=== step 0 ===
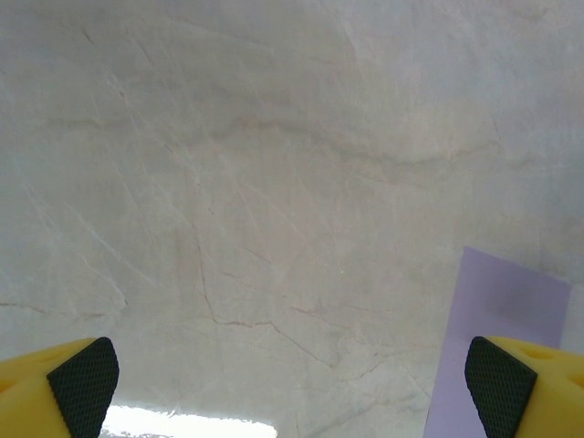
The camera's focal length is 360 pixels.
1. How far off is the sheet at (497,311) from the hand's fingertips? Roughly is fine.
31 centimetres
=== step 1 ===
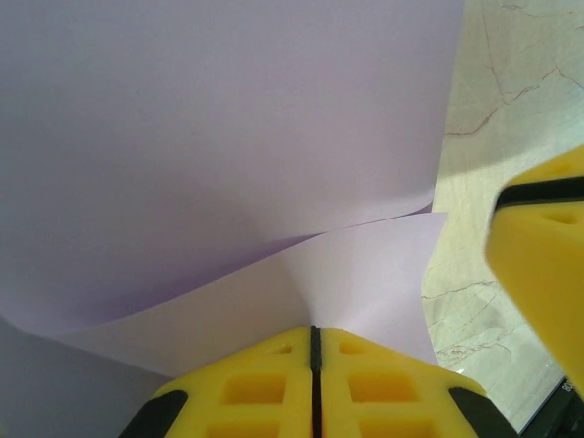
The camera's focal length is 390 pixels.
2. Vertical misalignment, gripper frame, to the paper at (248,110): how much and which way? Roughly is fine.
up: 6 centimetres
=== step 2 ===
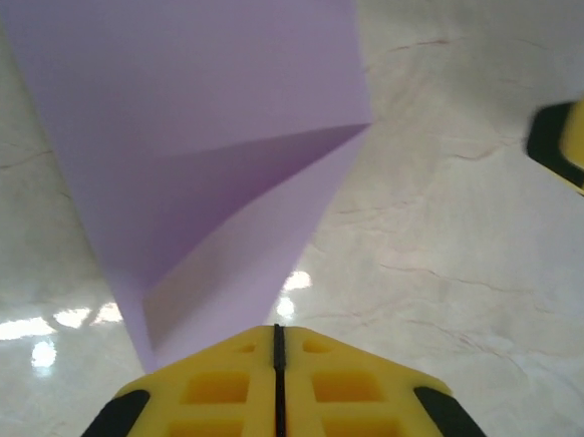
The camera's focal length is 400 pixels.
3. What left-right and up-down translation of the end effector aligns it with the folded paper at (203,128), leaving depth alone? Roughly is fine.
left: 2 centimetres and up: 4 centimetres
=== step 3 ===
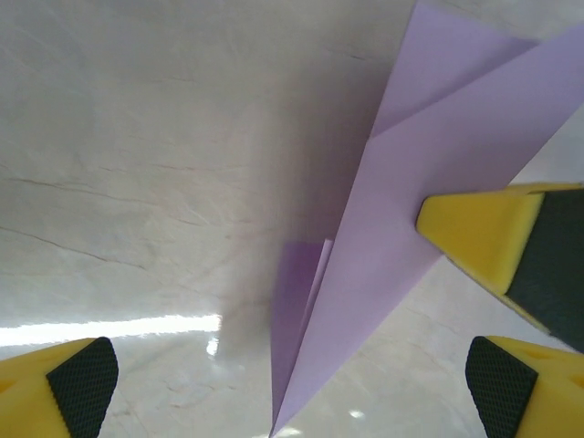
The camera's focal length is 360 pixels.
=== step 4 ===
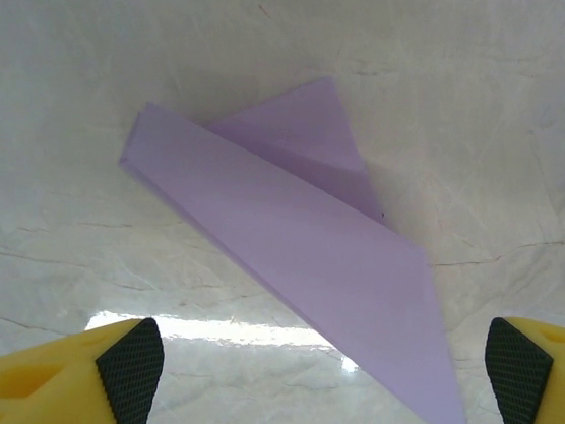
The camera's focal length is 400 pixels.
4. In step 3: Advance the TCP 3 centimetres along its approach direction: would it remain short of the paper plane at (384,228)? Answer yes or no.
yes
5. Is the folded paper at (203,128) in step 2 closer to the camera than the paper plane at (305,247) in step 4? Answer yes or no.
yes
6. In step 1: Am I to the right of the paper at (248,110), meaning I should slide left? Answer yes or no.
yes
